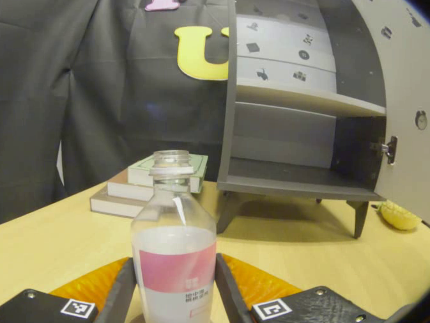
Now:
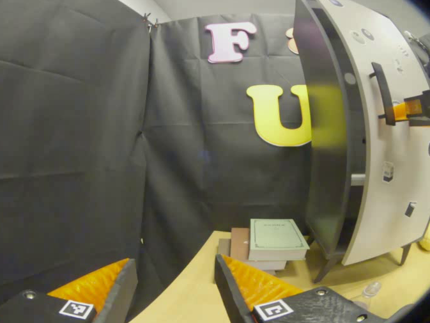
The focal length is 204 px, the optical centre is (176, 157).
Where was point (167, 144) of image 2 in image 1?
[92, 82]
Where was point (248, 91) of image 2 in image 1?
[177, 31]
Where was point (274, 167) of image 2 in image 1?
[195, 102]
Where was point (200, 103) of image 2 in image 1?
[128, 43]
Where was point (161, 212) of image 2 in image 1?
[83, 150]
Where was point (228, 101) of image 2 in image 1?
[155, 40]
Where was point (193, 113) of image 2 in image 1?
[120, 52]
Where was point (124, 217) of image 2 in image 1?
[43, 150]
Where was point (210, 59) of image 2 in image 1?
[147, 7]
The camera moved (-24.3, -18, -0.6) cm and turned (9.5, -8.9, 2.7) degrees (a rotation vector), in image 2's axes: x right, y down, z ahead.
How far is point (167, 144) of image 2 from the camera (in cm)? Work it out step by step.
In image 1: (92, 82)
Lens distortion: too large to triangulate
Depth ~ 101.8 cm
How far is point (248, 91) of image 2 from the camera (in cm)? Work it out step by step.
In image 1: (177, 31)
Lens distortion: too large to triangulate
Depth ~ 89.0 cm
